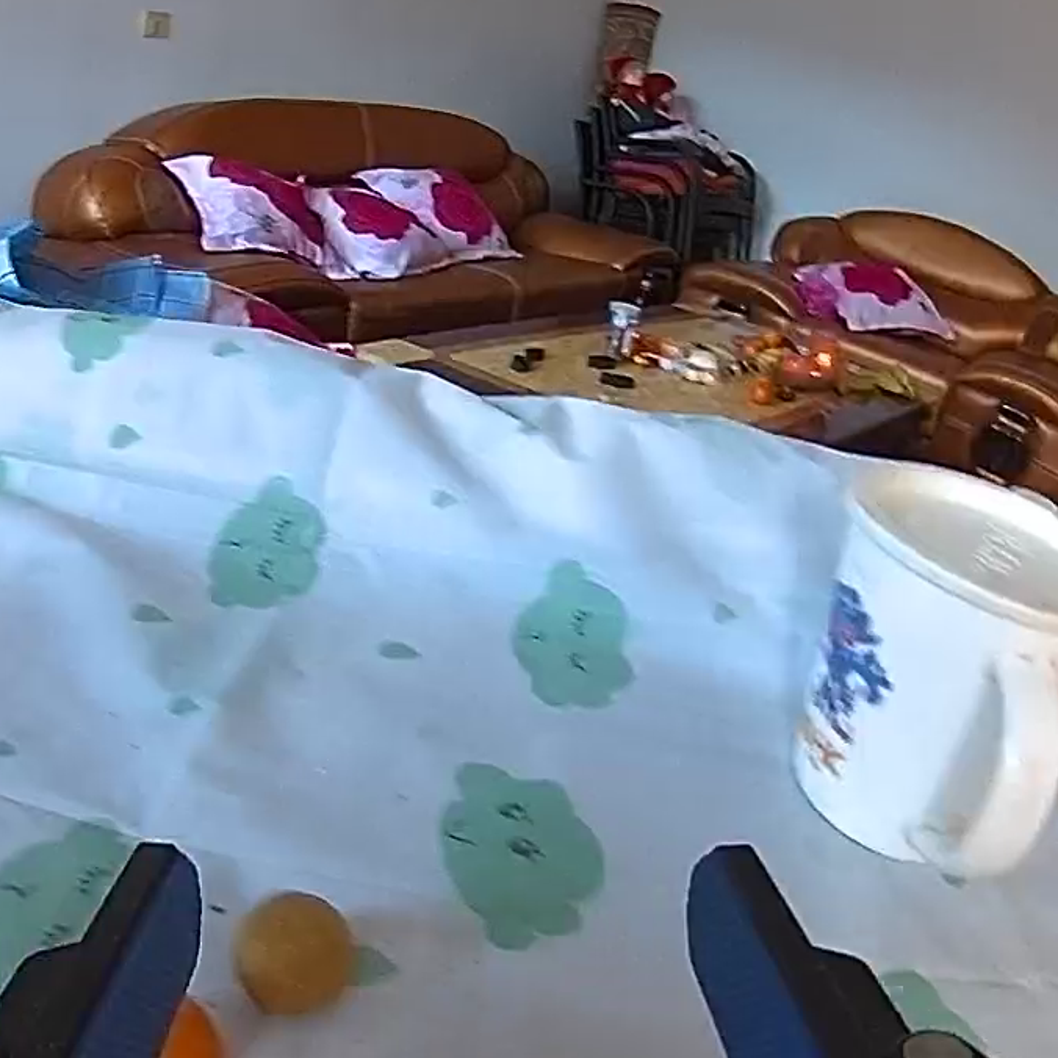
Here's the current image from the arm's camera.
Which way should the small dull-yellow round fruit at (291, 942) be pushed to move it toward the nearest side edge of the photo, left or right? Left.
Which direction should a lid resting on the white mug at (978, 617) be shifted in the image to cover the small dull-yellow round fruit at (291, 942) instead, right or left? Left.
